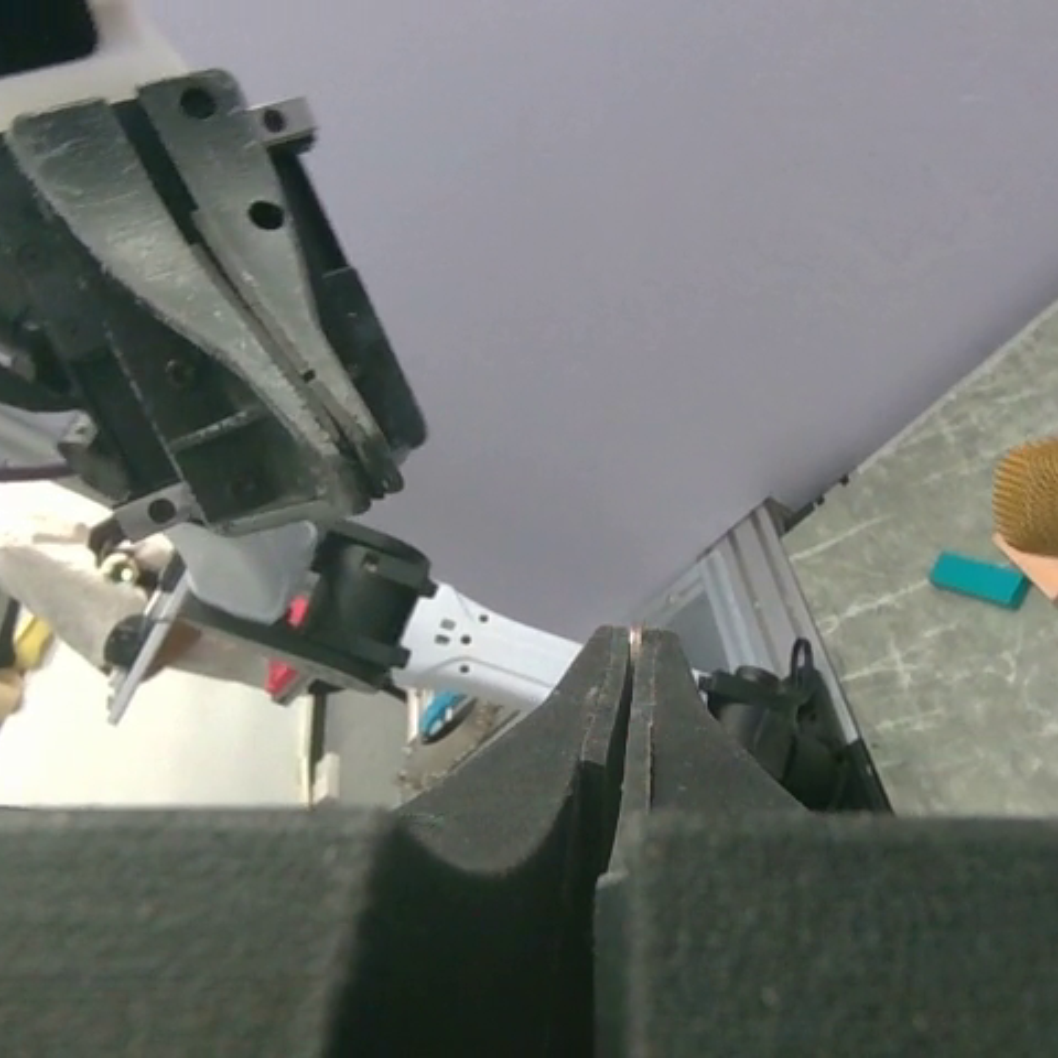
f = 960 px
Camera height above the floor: 572 millimeters.
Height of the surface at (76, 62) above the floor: 594 millimeters.
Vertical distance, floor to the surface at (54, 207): 580 millimeters.
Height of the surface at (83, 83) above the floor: 590 millimeters.
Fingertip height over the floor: 483 millimeters.
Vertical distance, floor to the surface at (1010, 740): 0 millimeters.
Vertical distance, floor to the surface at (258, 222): 546 millimeters.
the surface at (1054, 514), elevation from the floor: 298 millimeters.
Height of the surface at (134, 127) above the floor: 576 millimeters.
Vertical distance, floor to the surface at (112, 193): 573 millimeters.
